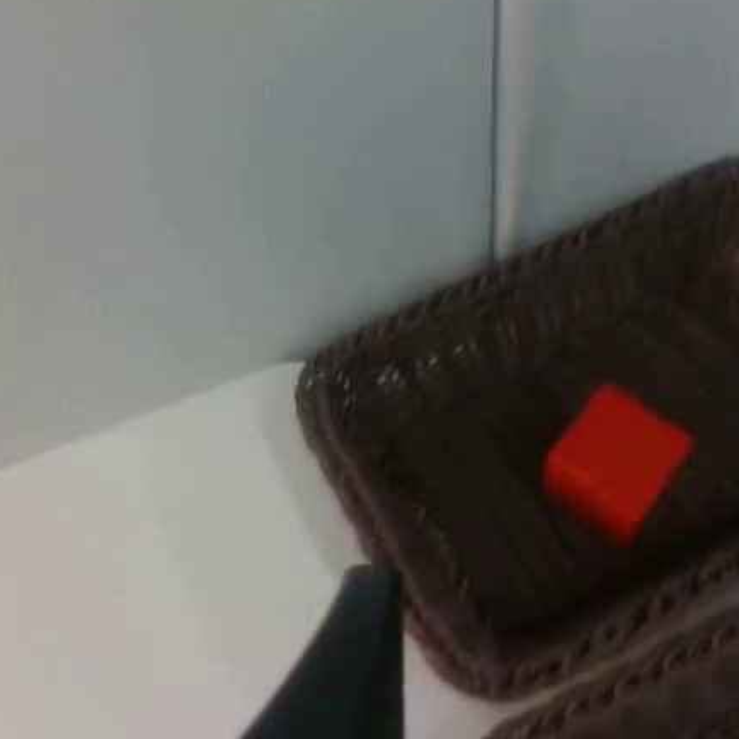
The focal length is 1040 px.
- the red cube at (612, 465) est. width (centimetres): 5
